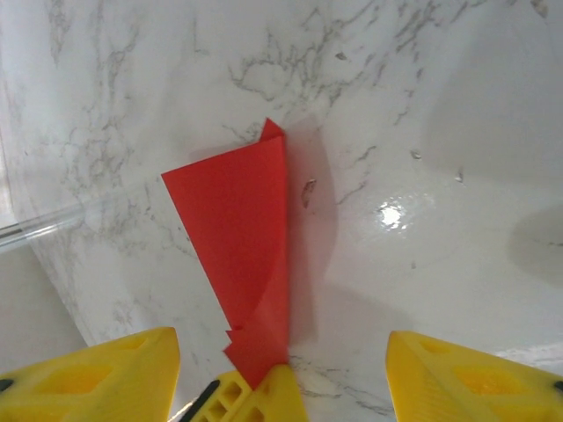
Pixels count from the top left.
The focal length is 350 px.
Query: Give me the range from the camera to pixel 357,50. (Unit: centimetres) Number only.
Result: 11.1
Query: Answer this for the image: pixel 315,394 closer to the camera than pixel 371,141? Answer yes or no.
Result: No.
Query: camera to pixel 80,117 longer than camera to pixel 29,246? Answer yes or no.
Result: No.
Query: Compare the depth of pixel 464,90 and pixel 20,200. Which is farther?
Result: pixel 20,200
Query: I need the actual distance from pixel 464,90 to pixel 29,246, not the on-screen one. (Unit: centimetres) Number only.
Result: 88.4
Query: Give an estimate of the distance between pixel 357,50 and pixel 371,141. (Unit: centimetres) Number only.
Result: 2.9
